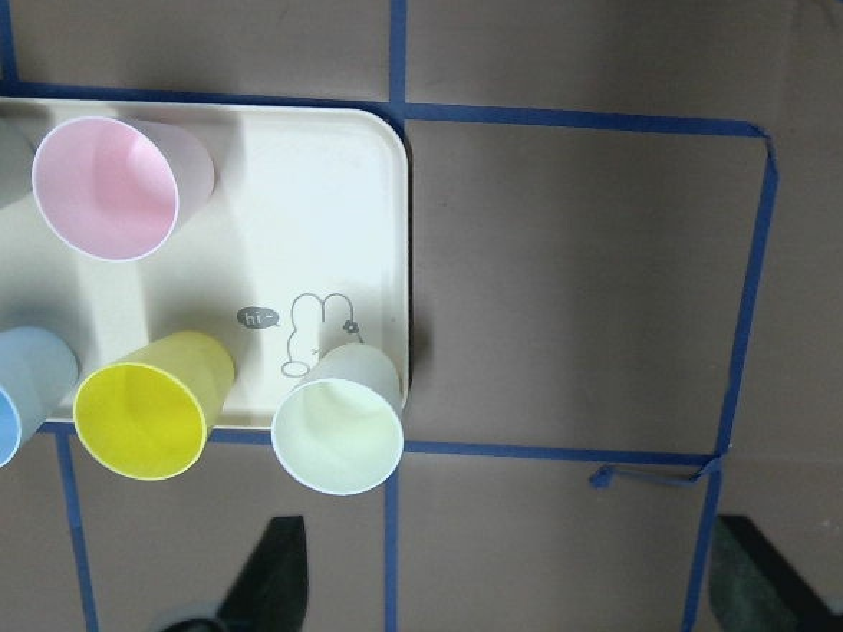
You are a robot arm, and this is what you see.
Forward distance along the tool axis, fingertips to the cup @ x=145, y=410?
The cup @ x=145, y=410 is 26.7 centimetres ahead.
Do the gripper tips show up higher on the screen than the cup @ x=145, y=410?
No.
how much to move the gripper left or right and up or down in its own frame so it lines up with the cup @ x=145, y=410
Move the gripper 22.1 centimetres to the left and 5.1 centimetres down.
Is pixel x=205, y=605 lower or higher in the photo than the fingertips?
Pixel x=205, y=605 is lower in the photo.
